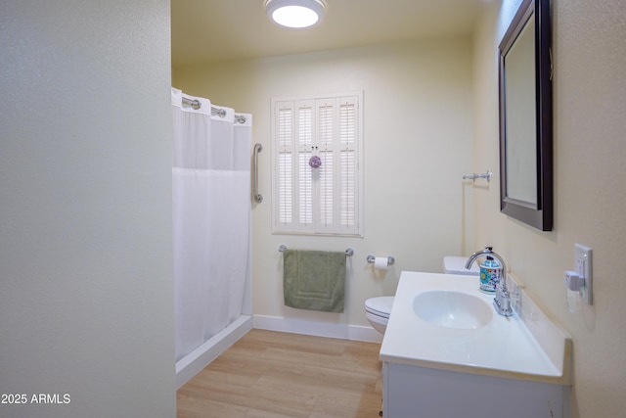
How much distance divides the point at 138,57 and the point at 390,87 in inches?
79.0

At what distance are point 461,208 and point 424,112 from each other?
789mm

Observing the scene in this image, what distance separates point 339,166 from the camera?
2.92 m

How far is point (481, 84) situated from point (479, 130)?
29 centimetres

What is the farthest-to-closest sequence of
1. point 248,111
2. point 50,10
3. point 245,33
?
point 248,111, point 245,33, point 50,10

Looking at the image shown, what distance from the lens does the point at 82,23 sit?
1.09 metres

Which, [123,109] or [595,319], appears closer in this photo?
[595,319]

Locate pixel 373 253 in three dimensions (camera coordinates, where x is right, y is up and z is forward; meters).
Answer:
(0.49, -0.36, 2.89)

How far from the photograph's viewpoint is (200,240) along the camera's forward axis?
2512mm

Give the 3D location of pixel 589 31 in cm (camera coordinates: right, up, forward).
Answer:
(59, 38, 76)

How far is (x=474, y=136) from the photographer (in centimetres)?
261

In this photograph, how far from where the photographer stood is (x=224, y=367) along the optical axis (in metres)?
2.50

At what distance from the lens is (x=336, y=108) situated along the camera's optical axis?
9.54 ft

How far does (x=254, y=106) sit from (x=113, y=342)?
2361 millimetres

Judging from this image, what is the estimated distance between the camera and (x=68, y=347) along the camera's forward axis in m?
1.06

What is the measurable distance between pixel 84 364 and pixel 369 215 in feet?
7.11

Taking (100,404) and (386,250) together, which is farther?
(386,250)

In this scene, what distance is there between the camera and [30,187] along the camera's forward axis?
3.11ft

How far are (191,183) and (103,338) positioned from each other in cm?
140

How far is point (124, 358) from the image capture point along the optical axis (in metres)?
1.25

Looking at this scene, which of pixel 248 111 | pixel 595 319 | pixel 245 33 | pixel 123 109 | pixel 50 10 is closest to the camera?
pixel 595 319

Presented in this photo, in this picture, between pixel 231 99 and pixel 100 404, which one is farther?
pixel 231 99

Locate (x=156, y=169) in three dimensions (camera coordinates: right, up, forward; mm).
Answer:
(-606, 151, 1377)
